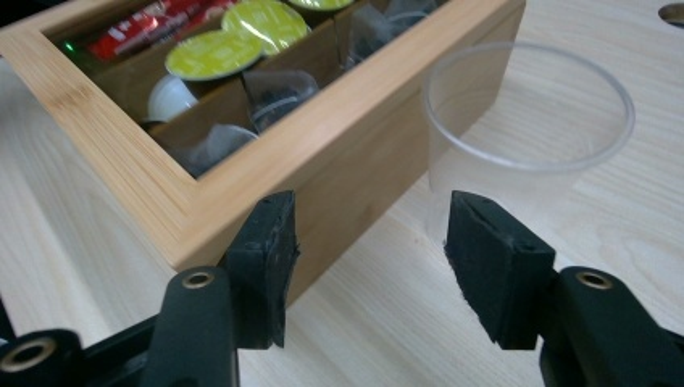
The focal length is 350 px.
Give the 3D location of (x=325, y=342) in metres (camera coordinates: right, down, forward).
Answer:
(-0.008, 0.074, 0.172)

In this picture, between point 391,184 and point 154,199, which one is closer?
point 154,199

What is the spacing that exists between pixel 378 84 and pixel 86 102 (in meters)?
0.13

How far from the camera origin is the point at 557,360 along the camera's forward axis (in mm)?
67

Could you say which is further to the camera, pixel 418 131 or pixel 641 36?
pixel 641 36

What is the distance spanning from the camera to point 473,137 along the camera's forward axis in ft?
0.80

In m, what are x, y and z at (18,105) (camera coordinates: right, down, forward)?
(-0.293, -0.079, 0.316)

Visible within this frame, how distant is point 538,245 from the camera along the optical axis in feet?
0.23

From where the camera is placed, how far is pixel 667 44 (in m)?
0.29

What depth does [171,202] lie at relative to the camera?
0.396 ft

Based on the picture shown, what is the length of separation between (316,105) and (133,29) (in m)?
0.16

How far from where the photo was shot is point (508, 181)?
0.12 meters

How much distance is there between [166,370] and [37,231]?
0.25 meters

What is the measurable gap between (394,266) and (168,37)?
20.5cm

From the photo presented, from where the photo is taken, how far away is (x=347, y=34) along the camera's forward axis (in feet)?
0.71

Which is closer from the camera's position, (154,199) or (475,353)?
(154,199)

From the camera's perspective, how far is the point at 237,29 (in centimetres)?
21.7

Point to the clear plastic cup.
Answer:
(526,131)
